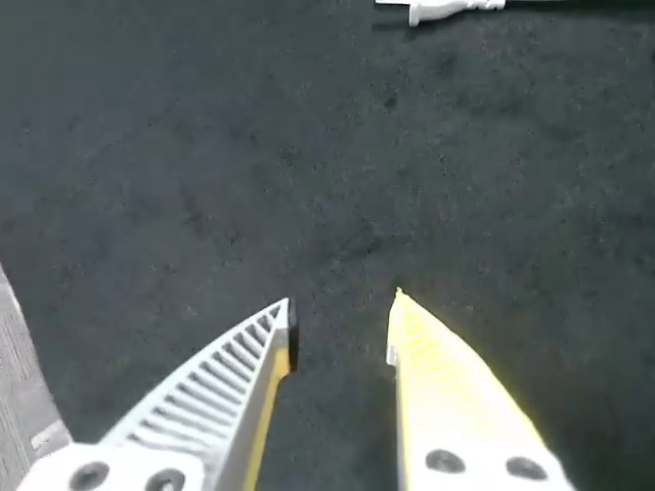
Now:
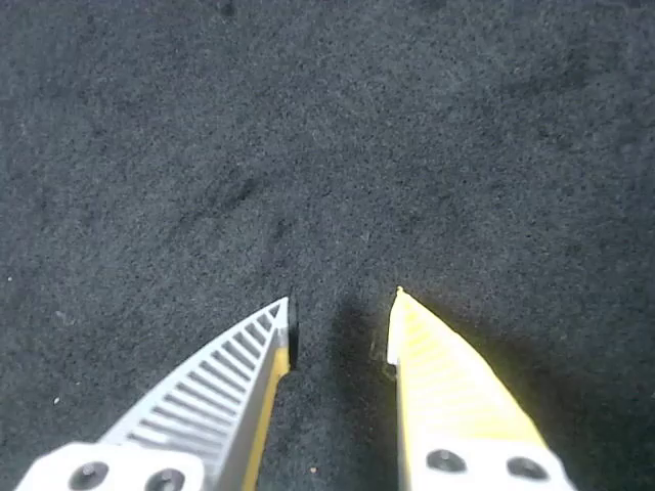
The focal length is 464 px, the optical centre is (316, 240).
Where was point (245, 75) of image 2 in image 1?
[393, 155]
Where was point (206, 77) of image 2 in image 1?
[360, 149]
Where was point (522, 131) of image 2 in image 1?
[622, 255]
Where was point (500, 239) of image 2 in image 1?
[589, 340]
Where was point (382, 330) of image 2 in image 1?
hidden
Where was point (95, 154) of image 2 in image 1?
[253, 188]
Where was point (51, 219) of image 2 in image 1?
[203, 230]
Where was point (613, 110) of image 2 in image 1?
out of view
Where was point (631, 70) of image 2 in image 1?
out of view
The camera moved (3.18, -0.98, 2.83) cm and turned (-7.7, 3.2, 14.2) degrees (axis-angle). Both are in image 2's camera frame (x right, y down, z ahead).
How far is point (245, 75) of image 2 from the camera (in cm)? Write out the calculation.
Match in image 1: (393, 155)
Lens distortion: small
With the camera's turn undone = (393, 155) rotated by (7.7, -3.2, -14.2) degrees = (337, 76)
Disparity in x = 337 − 245 = 92 px
Pixels from centre = 337 − 316 = 21 px
Depth = (focal length × move right − pixels from centre × move ahead) ÷ disparity = (464 × 3.18 − 21 × 2.83) ÷ 92 = (1475.52 − 59.43) ÷ 92 = 1416.09 ÷ 92 = 15.4 cm
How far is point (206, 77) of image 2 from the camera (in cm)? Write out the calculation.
Match in image 1: (360, 149)
Lens distortion: small
With the camera's turn undone = (360, 149) rotated by (7.7, -3.2, -14.2) degrees = (303, 78)
Disparity in x = 303 − 206 = 97 px
Pixels from centre = 303 − 316 = -13 px
Depth = (focal length × move right − pixels from centre × move ahead) ÷ disparity = (464 × 3.18 − (-13) × 2.83) ÷ 97 = (1475.52 − (-36.79)) ÷ 97 = 1512.31 ÷ 97 = 15.6 cm
